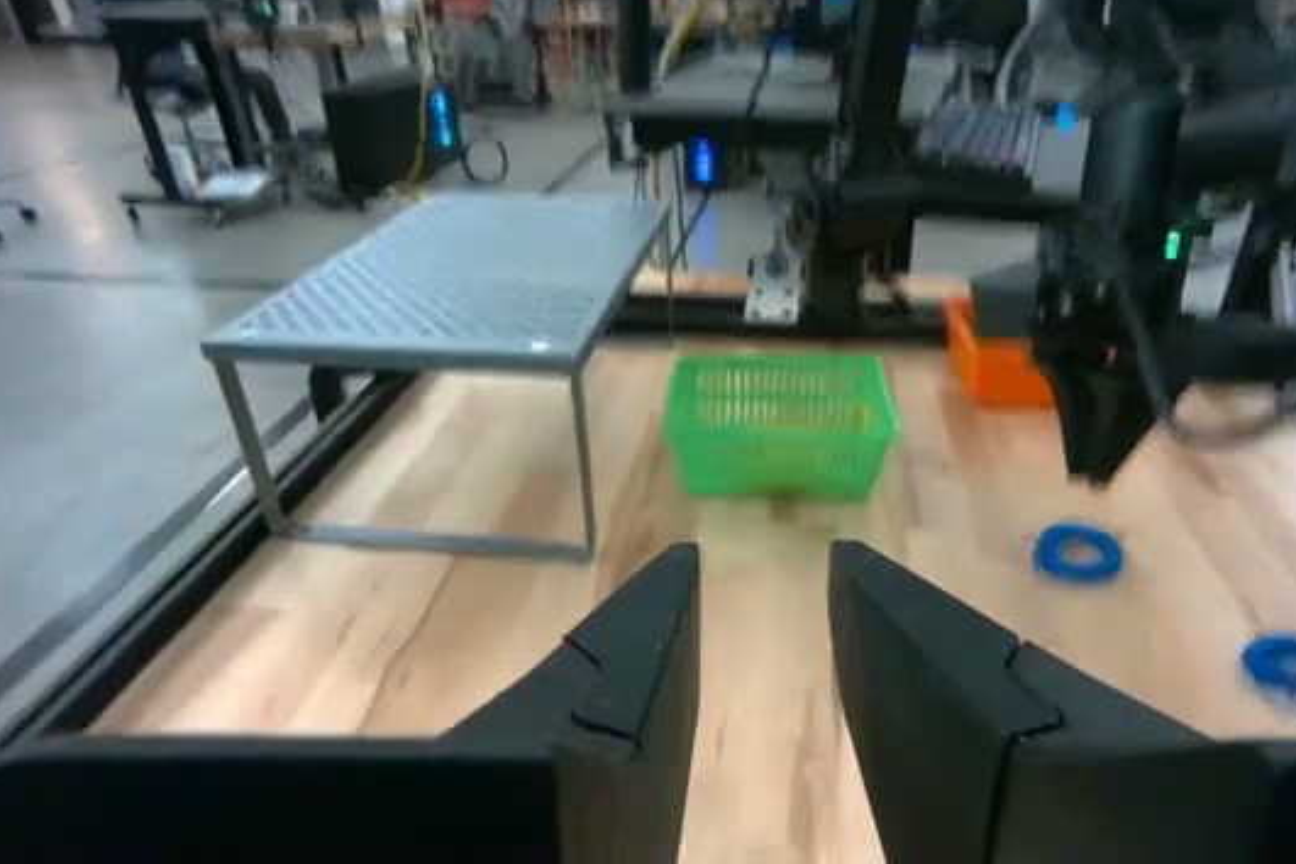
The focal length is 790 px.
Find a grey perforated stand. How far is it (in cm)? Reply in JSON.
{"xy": [484, 281], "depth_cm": 50.7}
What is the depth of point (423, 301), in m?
0.477
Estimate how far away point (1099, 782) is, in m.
0.049
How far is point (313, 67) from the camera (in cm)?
473.4
